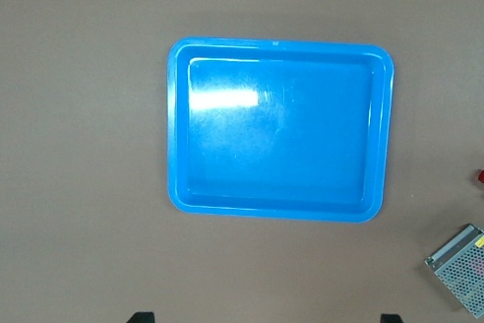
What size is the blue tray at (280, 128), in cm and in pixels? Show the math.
True span ~ 33.8 cm
Opposite edges: (167, 123), (389, 135)
Span in the image = sqrt((389 - 167)**2 + (135 - 123)**2) = 222 px
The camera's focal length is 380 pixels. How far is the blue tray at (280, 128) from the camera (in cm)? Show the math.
Depth = focal length * true span / span in the image = 380 * 33.8 / 222 = 57.9 cm
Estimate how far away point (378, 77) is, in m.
0.571
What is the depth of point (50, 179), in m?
0.625
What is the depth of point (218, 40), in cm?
55.6
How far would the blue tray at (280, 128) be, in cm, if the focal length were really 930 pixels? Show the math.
Depth = focal length * true span / span in the image = 930 * 33.8 / 222 = 141.6 cm
